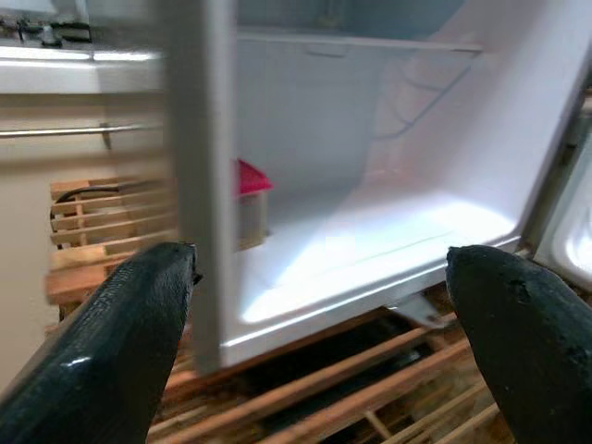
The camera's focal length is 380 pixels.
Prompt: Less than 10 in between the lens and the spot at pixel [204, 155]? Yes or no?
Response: yes

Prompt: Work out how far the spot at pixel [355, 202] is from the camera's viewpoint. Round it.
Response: 17 in

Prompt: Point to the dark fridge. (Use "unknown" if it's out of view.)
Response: unknown

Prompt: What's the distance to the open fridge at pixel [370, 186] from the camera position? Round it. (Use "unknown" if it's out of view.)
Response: 19 in

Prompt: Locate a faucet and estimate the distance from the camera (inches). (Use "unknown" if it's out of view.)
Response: unknown

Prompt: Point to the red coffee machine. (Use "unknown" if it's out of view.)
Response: unknown

